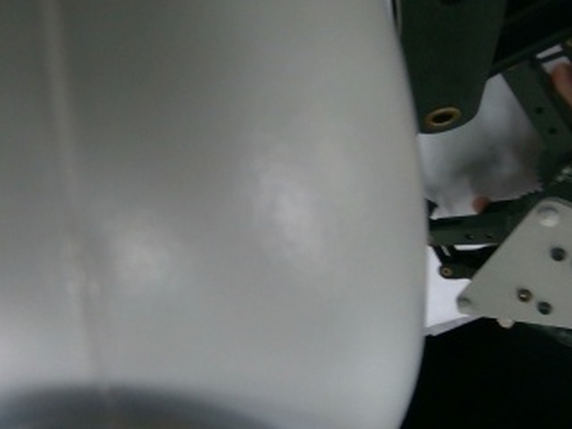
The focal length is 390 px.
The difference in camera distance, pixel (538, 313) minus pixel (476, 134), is -9.0cm.
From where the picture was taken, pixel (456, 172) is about 26.4cm away.
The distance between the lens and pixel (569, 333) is 17.2cm.
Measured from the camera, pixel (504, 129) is 24.6cm away.
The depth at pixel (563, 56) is 16.7cm.
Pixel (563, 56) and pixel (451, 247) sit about 11.2cm from each other.
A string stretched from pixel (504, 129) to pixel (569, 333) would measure 12.7cm.
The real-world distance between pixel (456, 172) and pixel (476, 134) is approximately 2.7cm.
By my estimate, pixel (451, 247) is 23.9cm from the camera.
